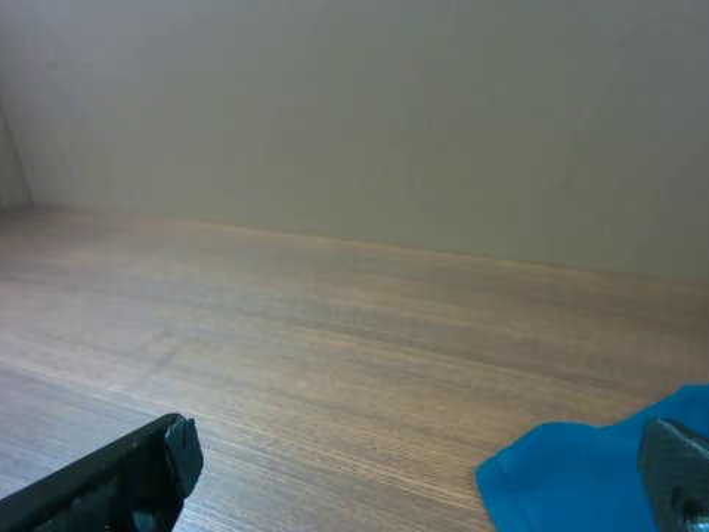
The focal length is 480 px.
Operator question: how far should I jog the arm left/right and up/down to center on the cloth seen at (x=560, y=481)?
Options: left by 8.6 centimeters; up by 17.2 centimeters | right by 8.6 centimeters; down by 17.2 centimeters | left by 8.6 centimeters; down by 17.2 centimeters | right by 8.6 centimeters; up by 17.2 centimeters
-> right by 8.6 centimeters; down by 17.2 centimeters
Forward distance along the gripper's pointing direction, fingertips to the cloth seen at (x=560, y=481)?
Options: 9.4 centimeters | 14.0 centimeters
-> 14.0 centimeters
